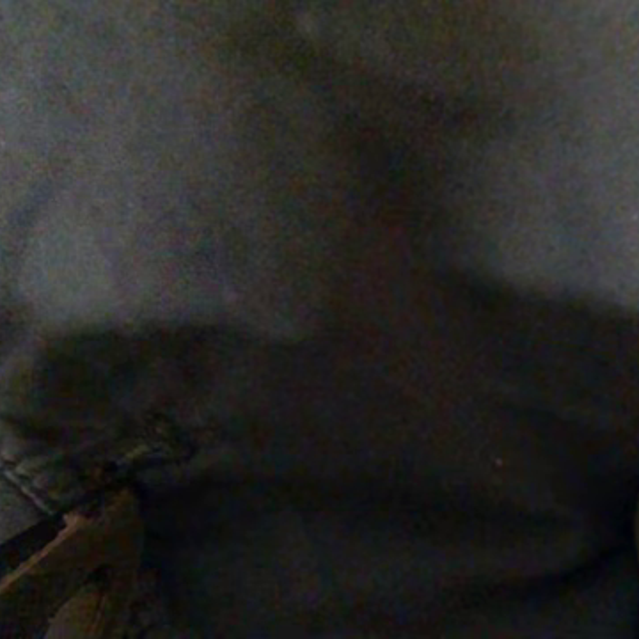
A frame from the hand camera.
### In the wrist camera image, what side-to-side and up-down translation aligns the tool tip with the cloth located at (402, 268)?
right by 0.3 cm; up by 3.5 cm

### How far must I push the gripper forward so the fingertips line up with the cloth?
2.9 cm

